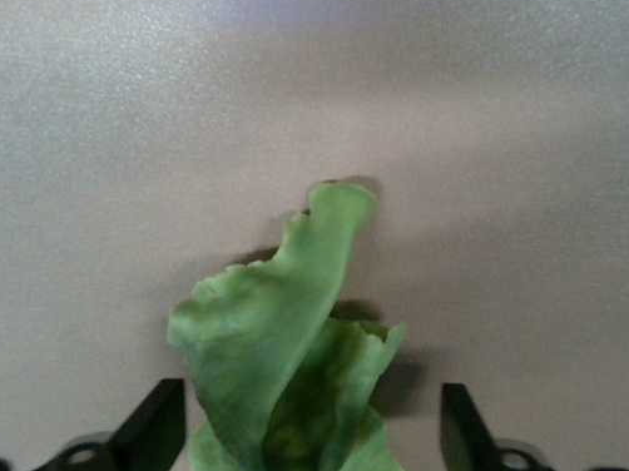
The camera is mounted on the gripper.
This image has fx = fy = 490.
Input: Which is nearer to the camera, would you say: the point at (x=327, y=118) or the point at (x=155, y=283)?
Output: The point at (x=327, y=118).
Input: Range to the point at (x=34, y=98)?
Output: 0.133 m.
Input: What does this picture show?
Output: It shows a folded, lettuce-like green between two black gripper fingers, against a smooth pale surface.
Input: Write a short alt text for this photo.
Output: A crinkled piece of leafy green, resembling lettuce, on a plain greyish-beige surface.
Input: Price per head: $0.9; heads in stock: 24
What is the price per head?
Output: The price per head is $0.9.
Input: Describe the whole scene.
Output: A ruffled, leafy green piece that looks like lettuce lies on a plain, slightly shiny greyish-beige surface. Dark gripper parts show at the lower left and lower right, on either side of it. Soft shadows fall around the leafy piece.
